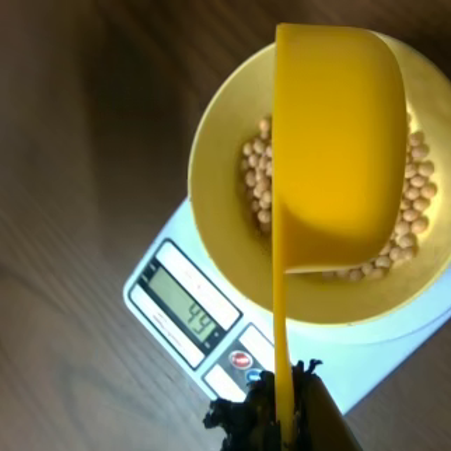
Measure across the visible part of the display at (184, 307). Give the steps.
Physical size ≈ 5.1 cm
Edge pixels: (153, 274), (209, 333)
Apparent size = √((209 − 153)² + (333 − 274)²) = 81 px
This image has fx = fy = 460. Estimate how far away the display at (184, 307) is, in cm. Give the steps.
Depth = focal length × physical size / apparent size = 460 × 5.1 / 81 = 29.0 cm
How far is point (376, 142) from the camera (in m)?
0.104
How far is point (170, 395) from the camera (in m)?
0.312
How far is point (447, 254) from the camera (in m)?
0.169
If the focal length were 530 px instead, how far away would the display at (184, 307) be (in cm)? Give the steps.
Depth = focal length × physical size / apparent size = 530 × 5.1 / 81 = 33.4 cm
